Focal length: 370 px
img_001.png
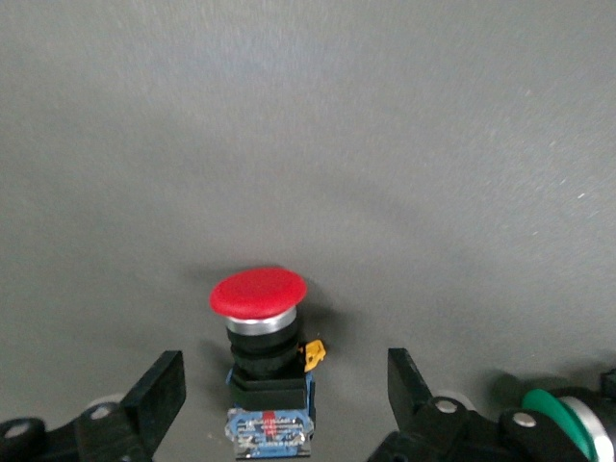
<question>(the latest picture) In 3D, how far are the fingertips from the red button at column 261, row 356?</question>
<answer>Approx. 3.1 cm.</answer>
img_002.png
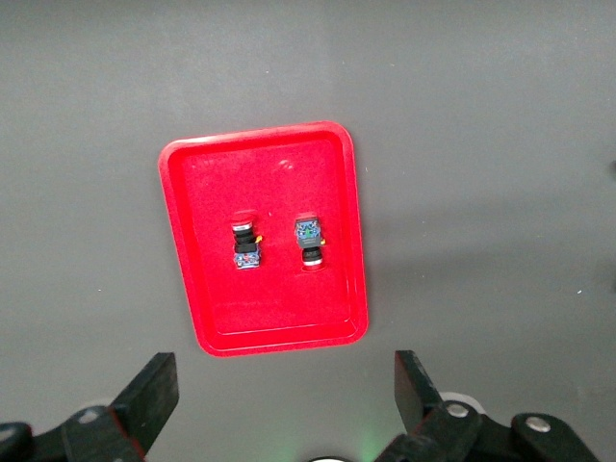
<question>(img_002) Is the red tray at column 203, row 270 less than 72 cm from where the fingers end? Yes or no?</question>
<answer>Yes.</answer>
